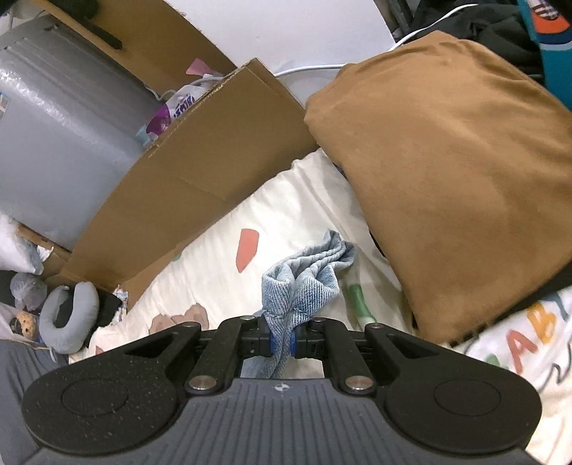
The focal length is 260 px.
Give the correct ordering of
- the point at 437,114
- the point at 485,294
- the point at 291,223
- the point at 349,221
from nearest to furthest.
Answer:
the point at 485,294 → the point at 437,114 → the point at 349,221 → the point at 291,223

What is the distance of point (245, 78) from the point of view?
0.311m

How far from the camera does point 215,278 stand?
0.452m

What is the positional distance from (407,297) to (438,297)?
2.7cm

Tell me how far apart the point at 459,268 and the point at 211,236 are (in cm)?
44.0

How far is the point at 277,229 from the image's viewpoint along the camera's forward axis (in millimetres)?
408

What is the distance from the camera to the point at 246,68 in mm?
299

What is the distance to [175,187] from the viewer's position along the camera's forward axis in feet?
1.547

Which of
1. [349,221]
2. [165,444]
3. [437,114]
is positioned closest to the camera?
[165,444]

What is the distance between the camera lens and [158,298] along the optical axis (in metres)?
0.546

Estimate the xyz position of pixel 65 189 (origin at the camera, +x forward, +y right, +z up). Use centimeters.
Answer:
(46.9, -53.4, 12.7)

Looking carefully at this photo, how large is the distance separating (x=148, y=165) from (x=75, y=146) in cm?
22.2

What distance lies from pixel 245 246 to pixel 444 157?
334mm

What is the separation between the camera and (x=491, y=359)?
163mm

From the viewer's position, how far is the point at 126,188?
0.458m

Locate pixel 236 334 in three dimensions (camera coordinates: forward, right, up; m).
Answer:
(0.082, -0.016, -0.030)

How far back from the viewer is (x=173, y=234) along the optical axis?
58.3 cm

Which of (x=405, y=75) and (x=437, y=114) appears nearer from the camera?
(x=437, y=114)

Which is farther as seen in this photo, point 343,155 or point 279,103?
point 279,103

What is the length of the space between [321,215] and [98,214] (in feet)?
1.631

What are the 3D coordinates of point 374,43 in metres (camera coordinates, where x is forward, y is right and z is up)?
(0.317, 0.145, 0.319)

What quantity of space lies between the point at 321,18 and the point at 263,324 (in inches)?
16.18

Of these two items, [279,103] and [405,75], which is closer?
[405,75]
